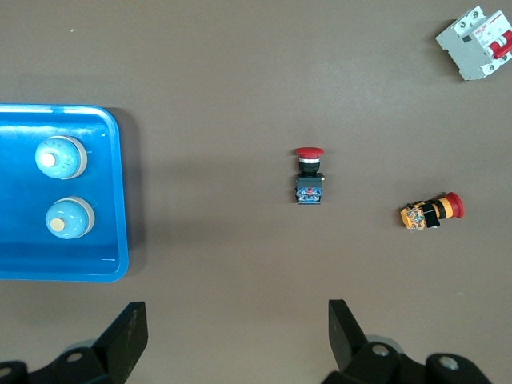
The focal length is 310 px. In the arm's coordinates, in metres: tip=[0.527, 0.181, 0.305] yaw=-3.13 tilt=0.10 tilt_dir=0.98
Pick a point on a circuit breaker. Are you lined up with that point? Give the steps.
Circuit breaker: pixel (477, 40)
Where the gripper would land: (260, 192)
Gap right in the picture ≈ 0.255 m
Gap up in the picture ≈ 0.191 m
Picture right, in the arm's axes = (cos(yaw), sin(yaw)) = (cos(-3.13), sin(-3.13)) = (-1.000, -0.012)
Picture up, in the arm's axes = (-sin(yaw), cos(yaw)) = (0.012, -1.000)
Move = gap right × picture right + gap up × picture up = 0.255 × (-1.000, -0.012) + 0.191 × (0.012, -1.000) = (-0.253, -0.194) m
Target = tip + move = (0.527, 0.181) + (-0.253, -0.194) = (0.274, -0.013) m
Distance to move = √((-0.253)² + (-0.194)²) = 0.319 m
Lined up (within 0.02 m)? 0.319 ≥ 0.02, so no
